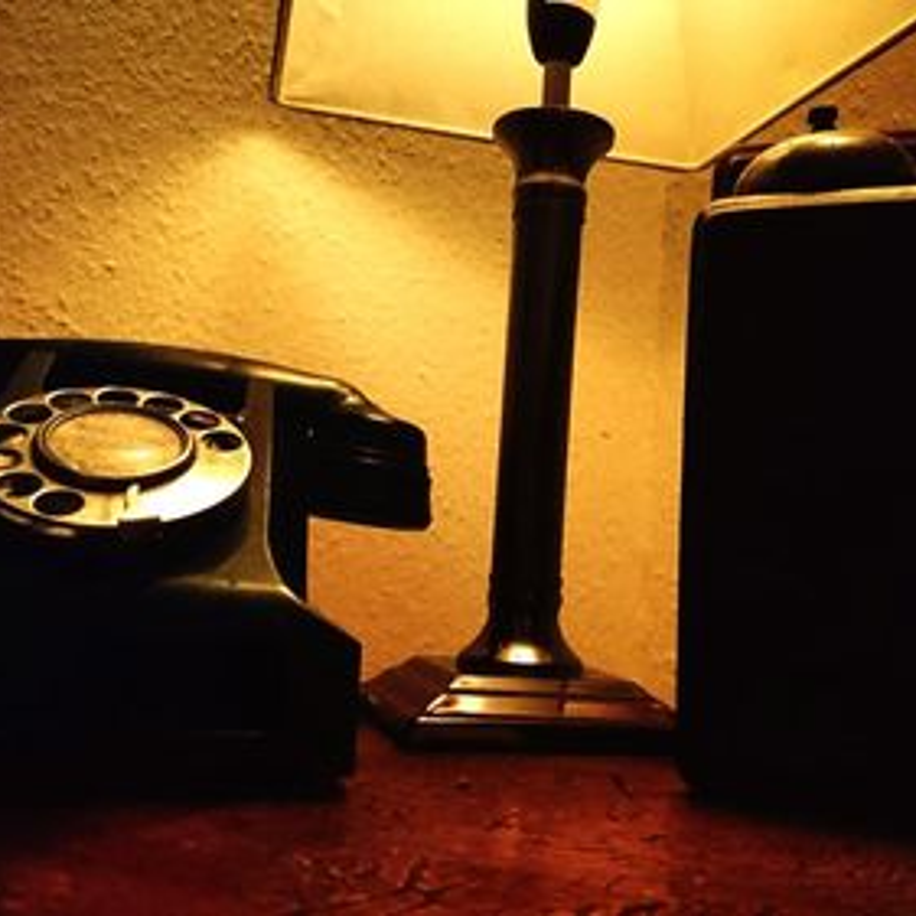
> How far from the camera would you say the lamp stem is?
658mm
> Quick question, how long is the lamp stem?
213mm
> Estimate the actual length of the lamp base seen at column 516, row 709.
108mm
